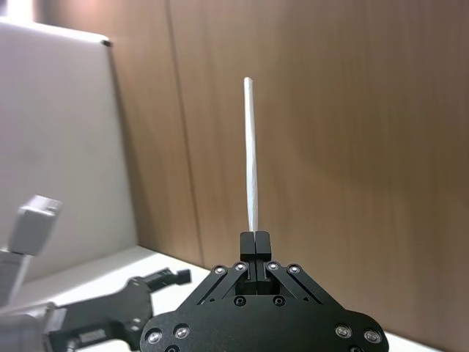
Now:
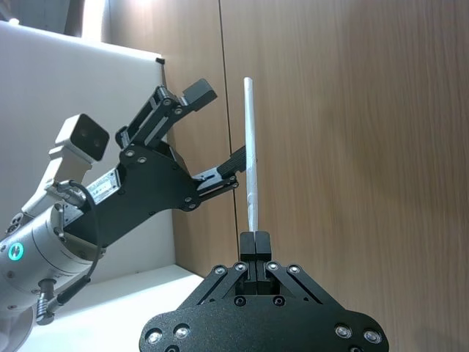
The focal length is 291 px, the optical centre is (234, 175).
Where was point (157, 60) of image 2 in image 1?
[104, 43]
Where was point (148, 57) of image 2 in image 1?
[94, 40]
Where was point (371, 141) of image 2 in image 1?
[307, 126]
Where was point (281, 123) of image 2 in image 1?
[230, 109]
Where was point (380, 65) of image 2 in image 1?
[312, 59]
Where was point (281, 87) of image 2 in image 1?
[229, 75]
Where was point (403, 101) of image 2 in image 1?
[330, 91]
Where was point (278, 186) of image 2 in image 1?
[231, 167]
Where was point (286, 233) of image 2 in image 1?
[240, 208]
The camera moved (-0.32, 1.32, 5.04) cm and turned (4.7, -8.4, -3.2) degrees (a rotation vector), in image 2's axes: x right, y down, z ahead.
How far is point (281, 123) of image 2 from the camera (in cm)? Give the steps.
Match in image 1: (230, 109)
Lens distortion: small
With the camera's turn undone = (230, 109) rotated by (-4.7, 8.4, 3.2) degrees = (276, 134)
Shift in y = 134 - 123 = 11 px
Pixels from centre = 134 - 175 = -41 px
Depth = (focal length · move down - pixels from centre · move ahead) / shift = (291 · 1.32 - (-41) · 5.04) / 11 = (384.12 - (-206.64)) / 11 = 590.76 / 11 = 53.7 cm
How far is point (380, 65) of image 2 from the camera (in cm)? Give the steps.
Match in image 1: (312, 59)
Lens distortion: small
With the camera's turn undone = (312, 59) rotated by (-4.7, 8.4, 3.2) degrees = (363, 86)
Shift in y = 86 - 65 = 21 px
Pixels from centre = 86 - 175 = -89 px
Depth = (focal length · move down - pixels from centre · move ahead) / shift = (291 · 1.32 - (-89) · 5.04) / 21 = (384.12 - (-448.56)) / 21 = 832.68 / 21 = 39.7 cm
